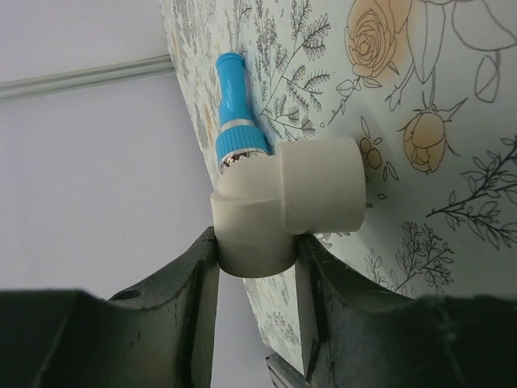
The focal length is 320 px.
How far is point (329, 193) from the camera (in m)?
0.11
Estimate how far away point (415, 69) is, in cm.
8.9
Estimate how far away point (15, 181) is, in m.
0.66
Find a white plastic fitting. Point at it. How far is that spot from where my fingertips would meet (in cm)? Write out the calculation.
Where the fingertips would meet: pixel (259, 236), depth ≈ 14.9 cm
White plastic fitting: pixel (305, 189), depth ≈ 11.4 cm
Forward = object depth - fingertip depth = 11.4 - 14.9 = -3.5 cm
Right of the fingertips ≈ 1.7 cm
Down from the fingertips ≈ -2.2 cm
Total distance = √(forward² + right² + down²) = √((-3.5)² + 1.7² + (-2.2)²) = 4.5 cm
